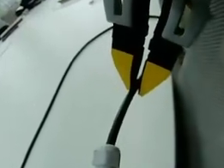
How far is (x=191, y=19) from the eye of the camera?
0.099 metres

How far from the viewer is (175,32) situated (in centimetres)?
11.0

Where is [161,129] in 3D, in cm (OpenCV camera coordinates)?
(7.2, 6.5, 25.2)

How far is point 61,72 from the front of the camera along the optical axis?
0.462m

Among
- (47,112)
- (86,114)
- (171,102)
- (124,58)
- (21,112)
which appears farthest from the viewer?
(21,112)

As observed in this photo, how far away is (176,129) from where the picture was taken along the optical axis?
24.3 cm

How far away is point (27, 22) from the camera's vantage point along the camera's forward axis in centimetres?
104.5

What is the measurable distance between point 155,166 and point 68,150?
0.517ft

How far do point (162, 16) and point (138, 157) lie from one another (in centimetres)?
19.5

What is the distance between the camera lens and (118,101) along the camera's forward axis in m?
0.320

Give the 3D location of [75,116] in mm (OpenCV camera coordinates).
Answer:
(-71, 64, 342)

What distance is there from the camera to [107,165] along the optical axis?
0.105 m

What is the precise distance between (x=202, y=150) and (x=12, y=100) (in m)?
0.520

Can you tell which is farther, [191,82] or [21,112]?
[21,112]

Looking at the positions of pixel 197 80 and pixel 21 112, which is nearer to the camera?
pixel 197 80

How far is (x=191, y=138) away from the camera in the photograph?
226 mm

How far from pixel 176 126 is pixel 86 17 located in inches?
20.23
